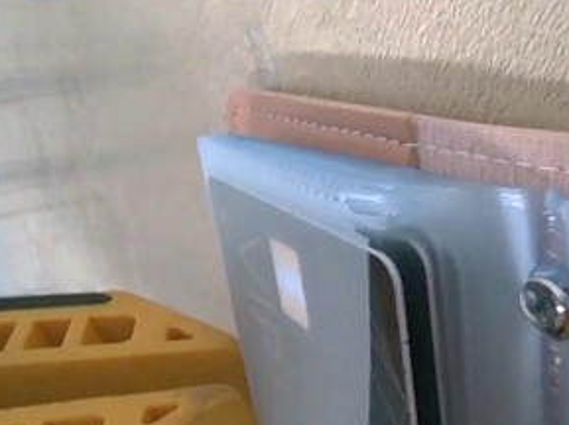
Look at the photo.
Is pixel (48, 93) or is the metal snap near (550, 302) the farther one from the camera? pixel (48, 93)
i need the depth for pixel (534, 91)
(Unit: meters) 0.078 m
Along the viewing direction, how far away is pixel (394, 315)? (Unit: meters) 0.082 m
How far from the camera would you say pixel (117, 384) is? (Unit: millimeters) 150 mm
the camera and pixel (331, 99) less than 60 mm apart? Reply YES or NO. NO
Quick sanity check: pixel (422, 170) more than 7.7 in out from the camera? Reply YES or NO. NO
